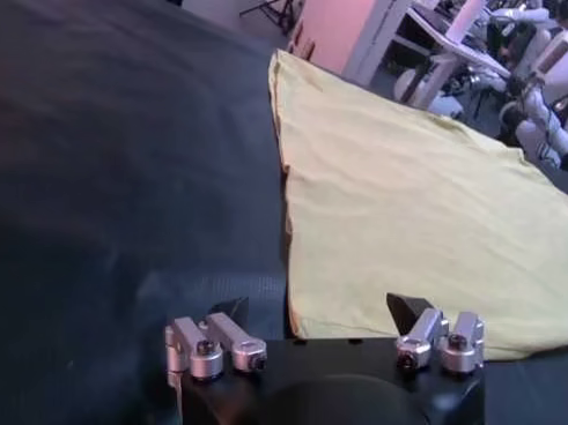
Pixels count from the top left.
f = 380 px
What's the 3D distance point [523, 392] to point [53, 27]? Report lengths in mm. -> approximately 584 mm
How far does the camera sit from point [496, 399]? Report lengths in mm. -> approximately 277 mm
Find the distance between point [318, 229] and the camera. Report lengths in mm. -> approximately 341 mm
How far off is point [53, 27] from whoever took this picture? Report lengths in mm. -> approximately 432 mm
